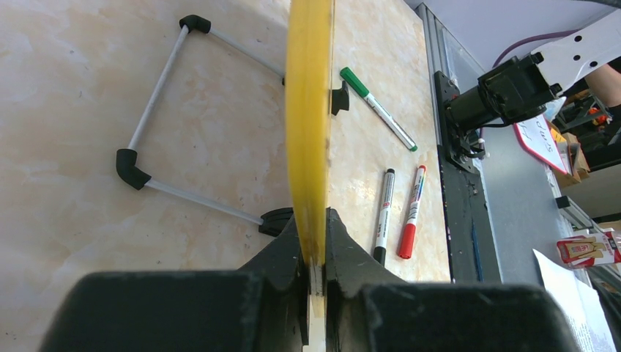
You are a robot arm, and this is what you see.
fingertip-to-marker at (406, 246) lateral offset: 9 centimeters right
axial distance tip to the marker at (406, 246): 8 centimeters
gripper tip distance to the yellow strip at (309, 42): 10 centimeters
